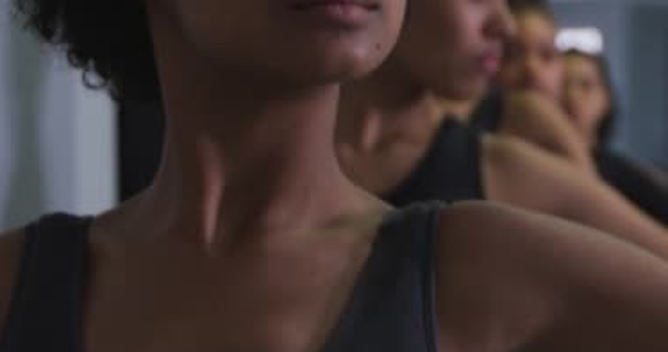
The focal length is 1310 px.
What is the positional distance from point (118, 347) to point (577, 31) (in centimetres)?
860

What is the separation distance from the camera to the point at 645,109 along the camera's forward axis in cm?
939

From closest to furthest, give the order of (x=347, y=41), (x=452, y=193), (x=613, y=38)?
1. (x=347, y=41)
2. (x=452, y=193)
3. (x=613, y=38)

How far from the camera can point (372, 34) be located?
1.99 feet

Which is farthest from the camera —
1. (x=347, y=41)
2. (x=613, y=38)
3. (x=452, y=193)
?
(x=613, y=38)

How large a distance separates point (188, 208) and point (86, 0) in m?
0.17

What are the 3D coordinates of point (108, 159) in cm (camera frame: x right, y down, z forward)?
(-22, -2, 129)

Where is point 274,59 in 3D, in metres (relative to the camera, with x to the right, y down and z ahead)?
(-0.03, -0.05, 0.60)

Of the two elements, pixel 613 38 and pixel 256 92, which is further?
pixel 613 38

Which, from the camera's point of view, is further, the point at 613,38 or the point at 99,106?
the point at 613,38

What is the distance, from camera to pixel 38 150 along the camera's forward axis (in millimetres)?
1118

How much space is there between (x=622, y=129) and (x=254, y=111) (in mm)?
8340

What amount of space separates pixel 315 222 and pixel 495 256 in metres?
0.10

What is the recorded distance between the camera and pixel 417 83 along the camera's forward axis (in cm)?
119

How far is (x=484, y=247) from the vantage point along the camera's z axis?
0.62 metres

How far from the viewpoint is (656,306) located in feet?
1.94

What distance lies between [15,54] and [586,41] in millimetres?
8172

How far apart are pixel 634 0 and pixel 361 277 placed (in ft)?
29.1

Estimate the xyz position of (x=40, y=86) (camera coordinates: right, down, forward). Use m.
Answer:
(-0.25, -0.08, 1.13)

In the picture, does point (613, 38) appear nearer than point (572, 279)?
No

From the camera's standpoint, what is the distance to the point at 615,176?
1526mm

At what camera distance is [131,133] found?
139cm

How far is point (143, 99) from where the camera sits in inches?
31.7
